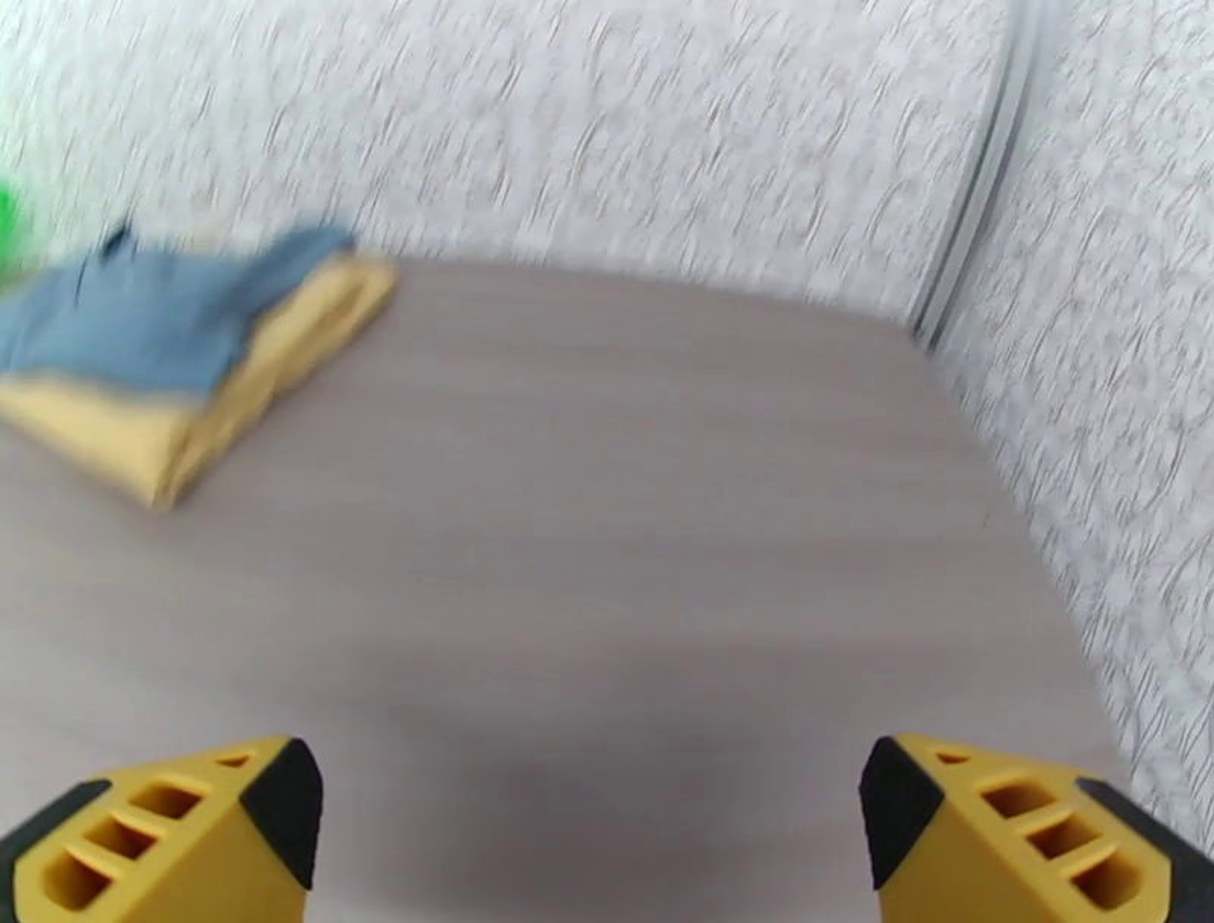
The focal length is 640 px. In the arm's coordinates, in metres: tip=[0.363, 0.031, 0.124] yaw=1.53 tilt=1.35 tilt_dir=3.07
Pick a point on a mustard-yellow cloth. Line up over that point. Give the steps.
Mustard-yellow cloth: at (149, 444)
Going straight down, the gripper lands at: (573, 902)
Gap right in the image ≈ -0.193 m
Gap up in the image ≈ 0.141 m
Image right, in the arm's axes = (cos(yaw), sin(yaw)) = (cos(1.53), sin(1.53)) = (0.041, 0.999)
Image up, in the arm's axes = (-sin(yaw), cos(yaw)) = (-0.999, 0.041)
Move = gap right * image right + gap up * image up = -0.193 * (0.041, 0.999) + 0.141 * (-0.999, 0.041) = (-0.149, -0.187) m
New position = tip + move = (0.363, 0.031) + (-0.149, -0.187) = (0.214, -0.156) m
Length of the move = sqrt((-0.149)^2 + (-0.187)^2) = 0.239 m
Lined up before the move (within 0.02 m)? 0.239 >= 0.02, so no
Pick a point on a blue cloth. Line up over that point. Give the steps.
Blue cloth: at (132, 319)
Going straight down, the gripper lands at: (573, 902)
Gap right in the image ≈ -0.228 m
Gap up in the image ≈ 0.192 m
Image right, in the arm's axes = (cos(yaw), sin(yaw)) = (cos(1.53), sin(1.53)) = (0.041, 0.999)
Image up, in the arm's axes = (-sin(yaw), cos(yaw)) = (-0.999, 0.041)
Move = gap right * image right + gap up * image up = -0.228 * (0.041, 0.999) + 0.192 * (-0.999, 0.041) = (-0.201, -0.220) m
New position = tip + move = (0.363, 0.031) + (-0.201, -0.220) = (0.162, -0.189) m
Length of the move = sqrt((-0.201)^2 + (-0.220)^2) = 0.298 m
Lined up before the move (within 0.02 m)? 0.298 >= 0.02, so no
